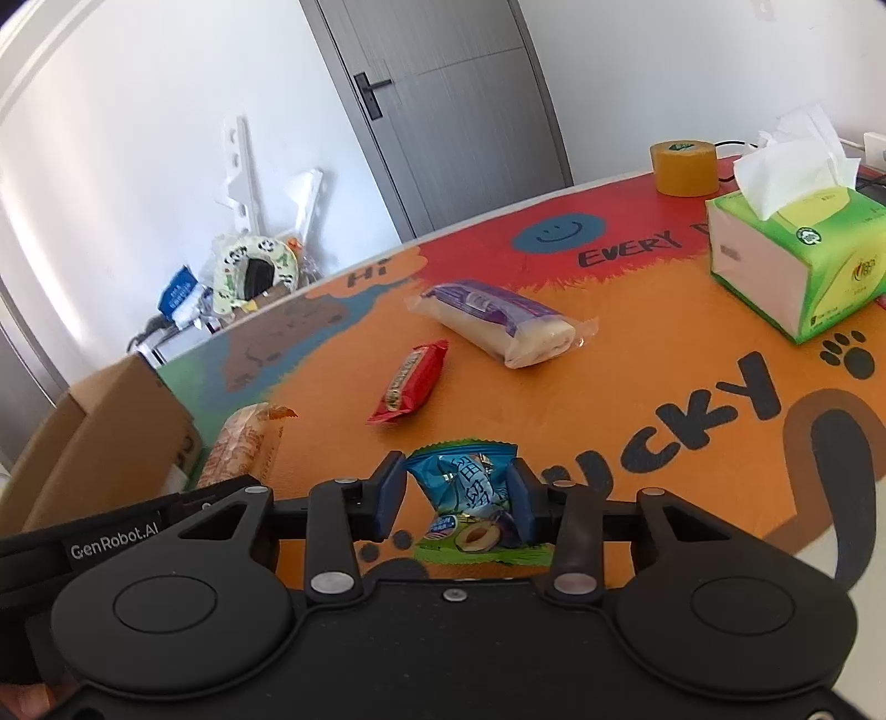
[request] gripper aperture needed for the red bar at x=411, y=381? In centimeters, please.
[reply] 2.5cm.
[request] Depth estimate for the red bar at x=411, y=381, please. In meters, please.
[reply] 0.244m.
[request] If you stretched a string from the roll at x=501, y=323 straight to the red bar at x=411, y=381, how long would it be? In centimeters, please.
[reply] 6.3cm.
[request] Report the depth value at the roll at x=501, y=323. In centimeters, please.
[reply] 24.0cm.
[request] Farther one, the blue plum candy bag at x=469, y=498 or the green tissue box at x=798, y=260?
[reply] The green tissue box.
